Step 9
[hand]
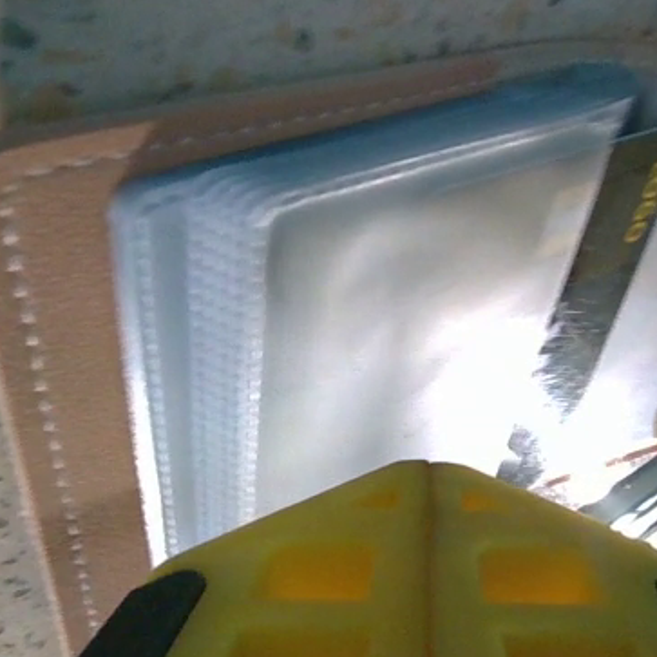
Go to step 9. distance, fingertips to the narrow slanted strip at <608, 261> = 5 centimeters
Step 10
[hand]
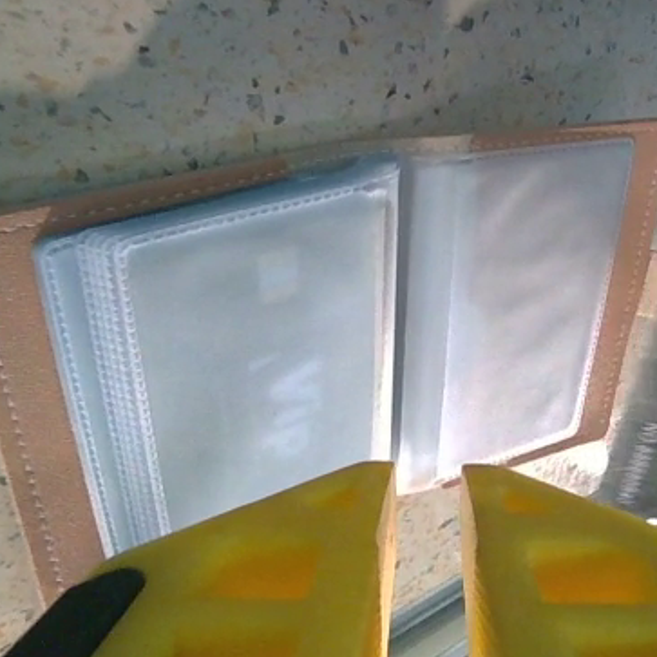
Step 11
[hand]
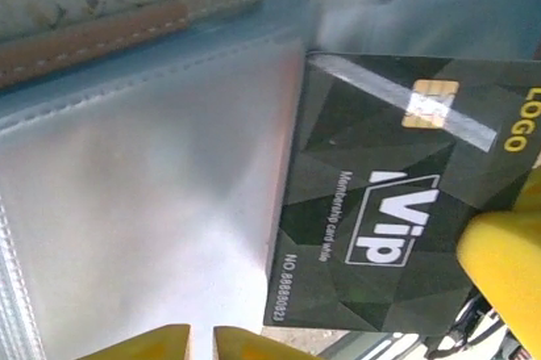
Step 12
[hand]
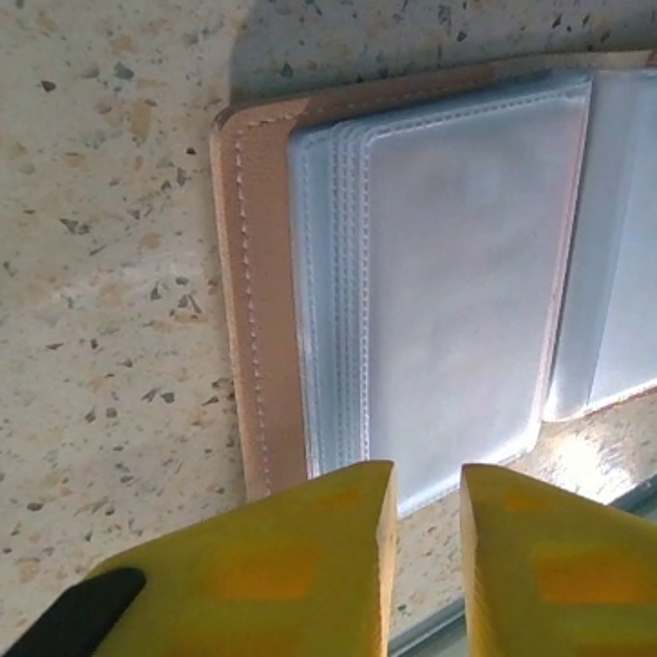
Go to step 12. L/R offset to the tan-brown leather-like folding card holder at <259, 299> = 3 centimeters to the left
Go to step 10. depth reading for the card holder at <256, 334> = 13 centimeters
